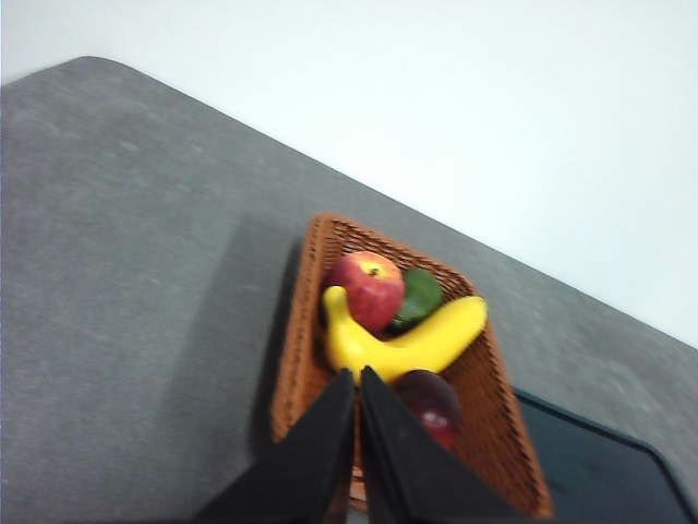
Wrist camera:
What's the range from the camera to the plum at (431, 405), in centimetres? ~33.3 cm
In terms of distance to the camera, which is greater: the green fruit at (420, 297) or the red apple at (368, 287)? the green fruit
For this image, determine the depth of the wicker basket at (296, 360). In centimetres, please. ~30.9 cm
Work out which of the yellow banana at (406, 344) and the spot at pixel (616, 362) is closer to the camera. the yellow banana at (406, 344)
